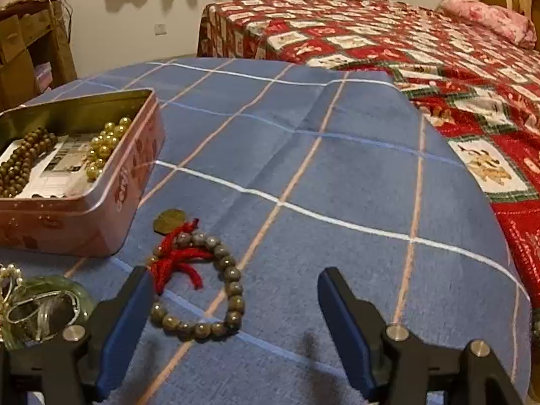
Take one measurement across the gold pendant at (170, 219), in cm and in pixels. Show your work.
Actual size ≈ 2.4 cm
Edge pixels: (153, 229), (184, 211)
Apparent size = √((184 − 153)² + (229 − 211)²) = 36 px
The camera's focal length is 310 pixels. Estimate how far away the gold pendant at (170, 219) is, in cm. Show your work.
Distance = focal length × actual size ÷ apparent size = 310 × 2.4 ÷ 36 = 20.7 cm
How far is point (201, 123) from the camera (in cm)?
29.4
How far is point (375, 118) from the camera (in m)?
0.254
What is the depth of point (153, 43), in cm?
202.6
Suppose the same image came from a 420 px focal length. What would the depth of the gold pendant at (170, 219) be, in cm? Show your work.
Distance = focal length × actual size ÷ apparent size = 420 × 2.4 ÷ 36 = 28.0 cm
